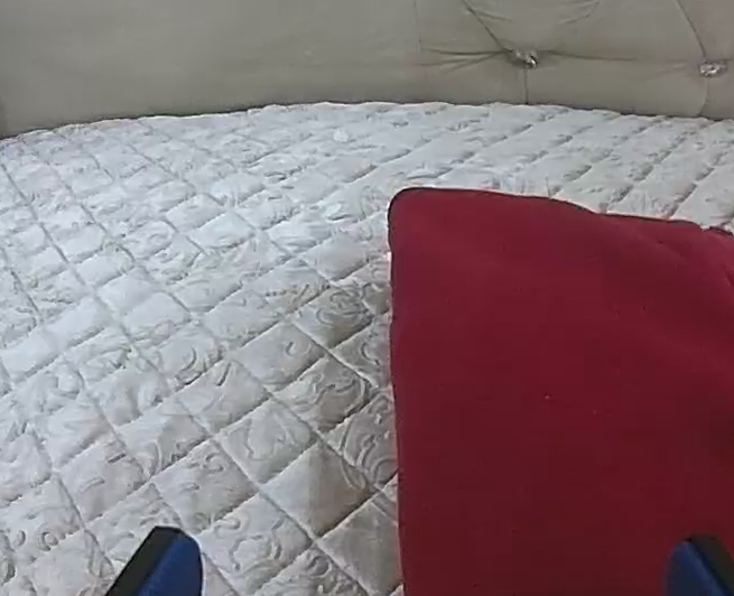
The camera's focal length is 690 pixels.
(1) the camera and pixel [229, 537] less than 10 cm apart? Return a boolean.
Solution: false
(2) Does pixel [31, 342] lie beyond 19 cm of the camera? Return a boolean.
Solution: true
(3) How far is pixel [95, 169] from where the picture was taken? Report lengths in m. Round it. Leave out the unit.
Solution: 0.47
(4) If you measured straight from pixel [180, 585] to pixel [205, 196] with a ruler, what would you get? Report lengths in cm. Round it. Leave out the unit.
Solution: 35
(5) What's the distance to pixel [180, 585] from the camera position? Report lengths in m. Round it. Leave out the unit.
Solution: 0.10
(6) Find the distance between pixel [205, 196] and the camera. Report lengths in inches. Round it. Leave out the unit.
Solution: 17
